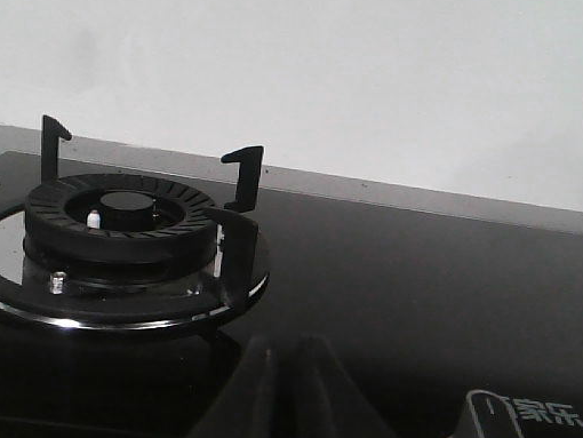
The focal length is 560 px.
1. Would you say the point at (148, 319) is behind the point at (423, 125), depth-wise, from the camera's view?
No.
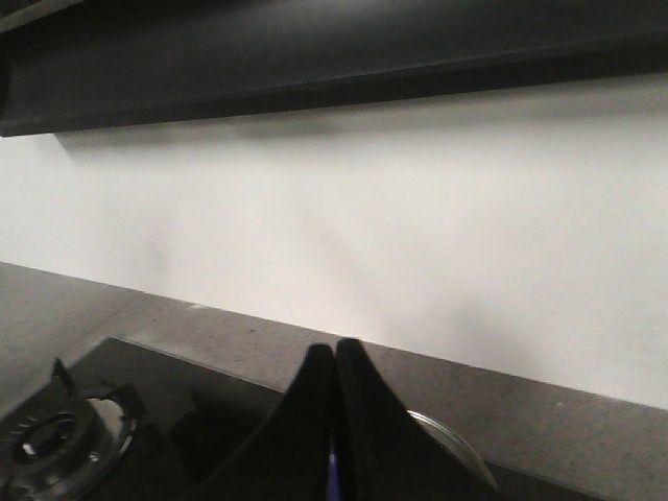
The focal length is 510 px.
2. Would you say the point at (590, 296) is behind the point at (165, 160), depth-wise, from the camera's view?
No.
